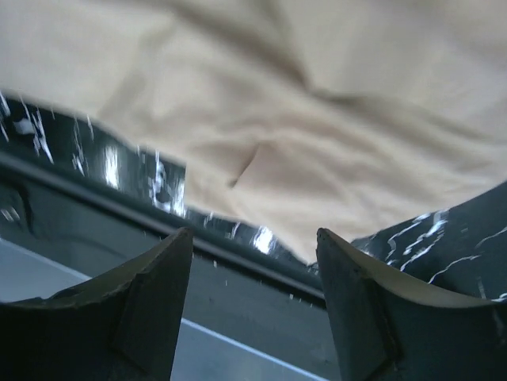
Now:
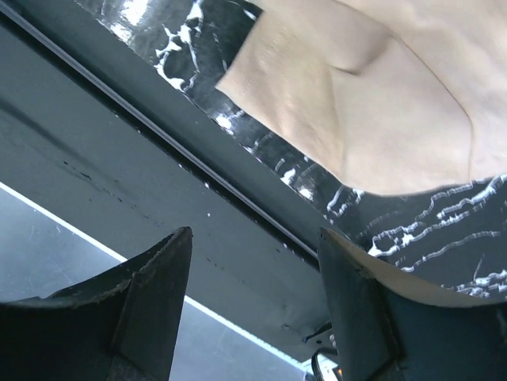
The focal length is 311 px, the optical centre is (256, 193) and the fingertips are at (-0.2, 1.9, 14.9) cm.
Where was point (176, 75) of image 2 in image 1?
[165, 200]
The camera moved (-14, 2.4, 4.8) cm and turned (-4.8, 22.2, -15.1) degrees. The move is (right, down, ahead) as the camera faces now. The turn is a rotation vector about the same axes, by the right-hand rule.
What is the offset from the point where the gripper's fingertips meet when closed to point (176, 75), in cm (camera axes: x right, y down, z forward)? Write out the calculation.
Match in image 1: (165, 200)
Lens distortion: small
With the camera's turn undone = (165, 200) rotated by (4.8, -22.2, 15.1) degrees = (15, 125)
Shift in x = 15 - 176 = -161 px
Pixels from centre = 15 - 256 = -241 px
Depth = (focal length * move right - pixels from centre * move ahead) / shift = (311 * (-14) - (-241) * 4.8) / (-161) = (-4354 - (-1156.8)) / (-161) = -3197.2 / (-161) = 19.9 cm
Right of the camera = (x - centre x) * depth / focal length = (176 - 256) * 19.9 / 311 = -5.1 cm
Down from the camera = (y - centre y) * depth / focal length = (75 - 193) * 19.9 / 311 = -7.6 cm
From the fingertips = (right, down, depth) - fingertips = (-5.1, -7.6, 19.9) - (-0.2, 1.9, 14.9) = (-4.9, -9.5, 5.0) cm
Between the fingers? no
